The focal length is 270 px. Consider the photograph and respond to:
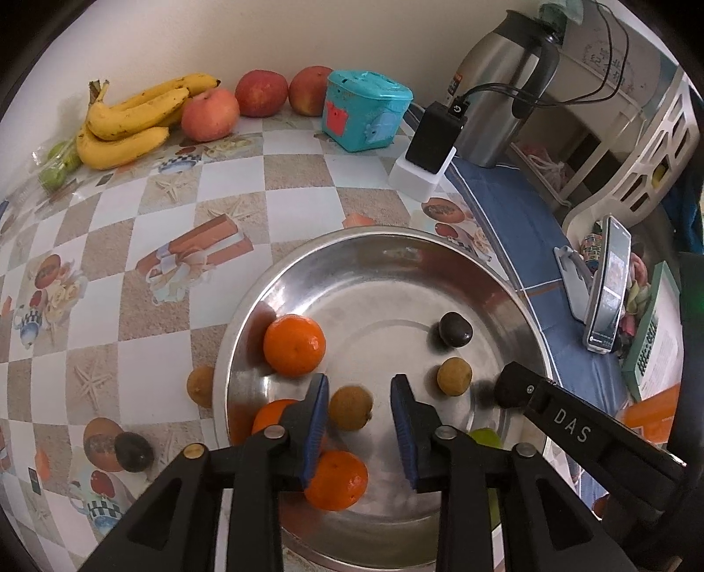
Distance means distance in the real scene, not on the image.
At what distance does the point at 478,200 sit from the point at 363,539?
35.8 cm

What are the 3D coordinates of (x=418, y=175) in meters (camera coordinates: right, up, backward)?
(0.061, 0.134, -0.241)

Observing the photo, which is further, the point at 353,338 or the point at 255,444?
the point at 353,338

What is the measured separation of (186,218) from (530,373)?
30.1cm

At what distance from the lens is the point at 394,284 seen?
0.21 meters

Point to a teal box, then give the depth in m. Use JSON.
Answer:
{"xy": [365, 110], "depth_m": 0.224}

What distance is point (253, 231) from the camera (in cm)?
20.3

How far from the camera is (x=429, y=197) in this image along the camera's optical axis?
0.859 feet

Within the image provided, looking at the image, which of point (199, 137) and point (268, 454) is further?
point (199, 137)

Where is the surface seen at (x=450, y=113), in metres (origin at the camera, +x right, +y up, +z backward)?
(0.086, 0.180, -0.189)

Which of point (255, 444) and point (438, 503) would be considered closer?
point (255, 444)

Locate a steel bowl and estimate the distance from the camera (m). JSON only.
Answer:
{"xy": [352, 260], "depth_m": 0.190}

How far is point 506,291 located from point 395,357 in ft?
0.35

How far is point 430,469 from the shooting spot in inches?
2.64

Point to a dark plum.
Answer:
(133, 452)

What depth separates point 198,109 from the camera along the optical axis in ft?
0.65

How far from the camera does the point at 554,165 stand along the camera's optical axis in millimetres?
388

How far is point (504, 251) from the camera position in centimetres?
26.4

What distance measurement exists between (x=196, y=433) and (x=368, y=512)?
121mm

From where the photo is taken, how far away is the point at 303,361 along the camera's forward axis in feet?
0.48

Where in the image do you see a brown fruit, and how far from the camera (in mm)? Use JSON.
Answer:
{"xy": [200, 386], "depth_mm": 131}
